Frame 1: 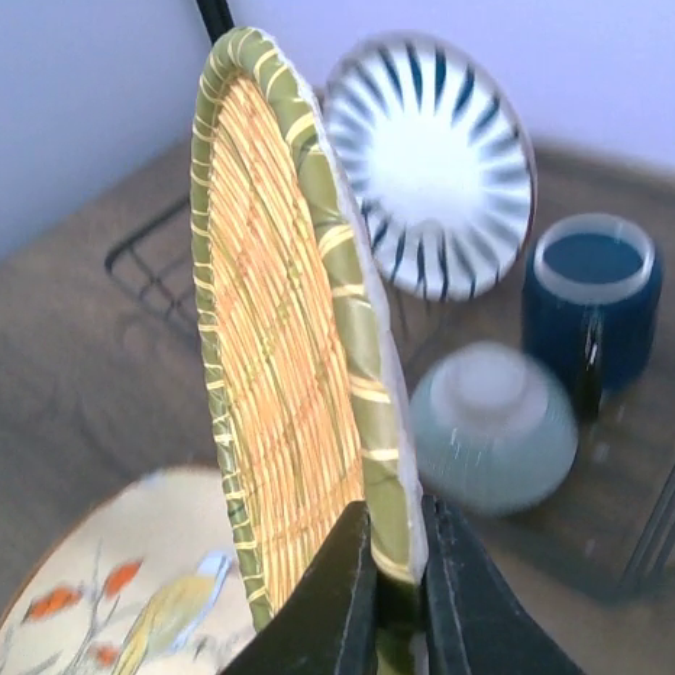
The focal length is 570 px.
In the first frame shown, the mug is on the right.
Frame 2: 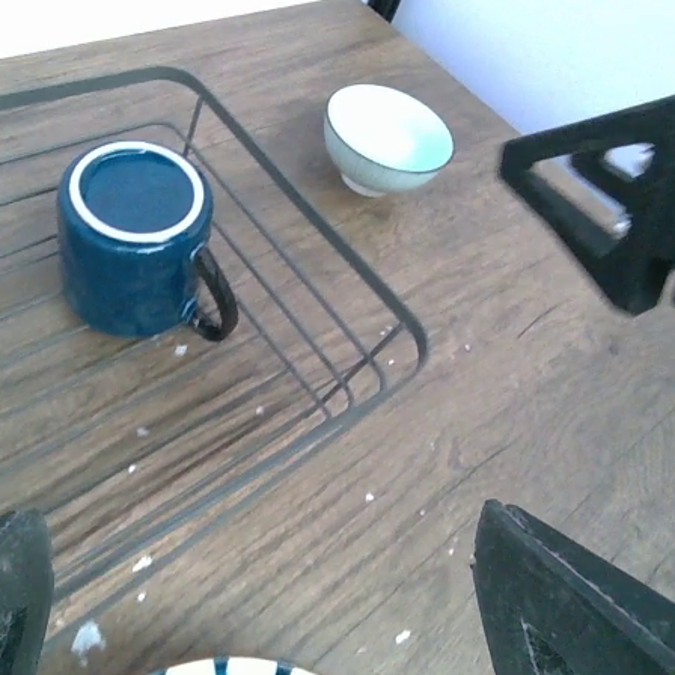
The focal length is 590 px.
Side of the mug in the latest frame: left.
